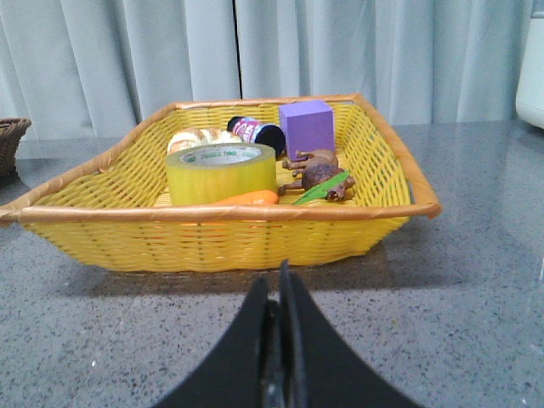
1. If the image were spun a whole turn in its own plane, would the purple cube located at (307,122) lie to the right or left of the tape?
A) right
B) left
A)
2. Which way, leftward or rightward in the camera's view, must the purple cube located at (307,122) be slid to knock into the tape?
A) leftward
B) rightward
A)
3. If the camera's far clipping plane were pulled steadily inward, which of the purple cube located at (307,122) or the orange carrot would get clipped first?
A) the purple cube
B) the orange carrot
A)
